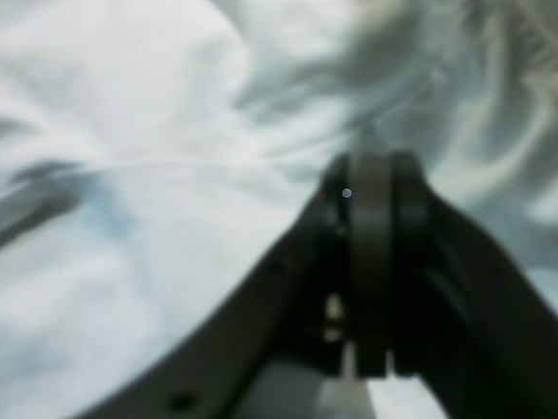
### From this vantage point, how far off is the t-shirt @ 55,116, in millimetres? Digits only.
218

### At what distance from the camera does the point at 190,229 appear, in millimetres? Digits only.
193

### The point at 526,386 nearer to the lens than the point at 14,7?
yes

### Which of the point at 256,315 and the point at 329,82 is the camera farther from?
point at 329,82

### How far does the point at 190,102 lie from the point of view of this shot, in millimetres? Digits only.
206

